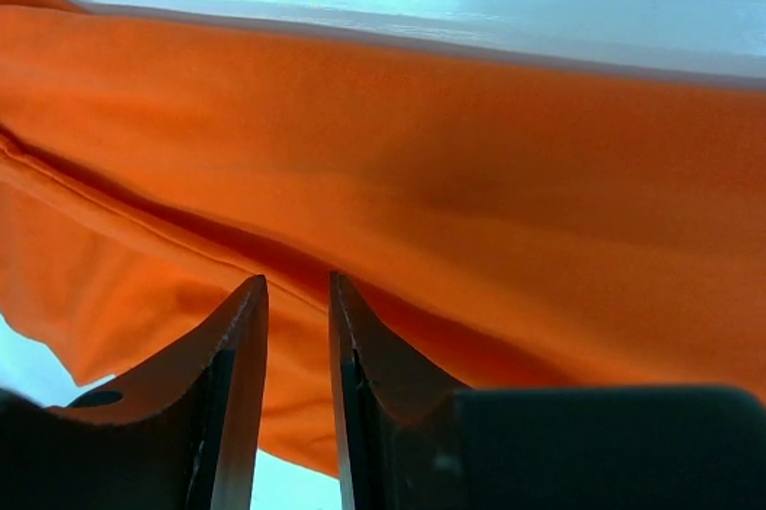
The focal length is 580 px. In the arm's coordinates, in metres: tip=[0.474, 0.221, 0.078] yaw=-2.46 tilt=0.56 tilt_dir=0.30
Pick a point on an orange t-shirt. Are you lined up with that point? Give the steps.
Orange t-shirt: at (433, 162)
Spot straight below the gripper: (364, 203)
Gap right in the image ≈ 0.019 m
Gap up in the image ≈ 0.020 m
Image right, in the arm's axes = (cos(yaw), sin(yaw)) = (cos(-2.46), sin(-2.46)) = (-0.777, -0.630)
Image up, in the arm's axes = (-sin(yaw), cos(yaw)) = (0.630, -0.777)
Move = gap right * image right + gap up * image up = 0.019 * (-0.777, -0.630) + 0.020 * (0.630, -0.777) = (-0.002, -0.028) m
Goal = tip + move = (0.474, 0.221) + (-0.002, -0.028) = (0.472, 0.193) m
Distance to move = sqrt((-0.002)^2 + (-0.028)^2) = 0.028 m
Lined up (within 0.02 m)? 0.028 >= 0.02, so no
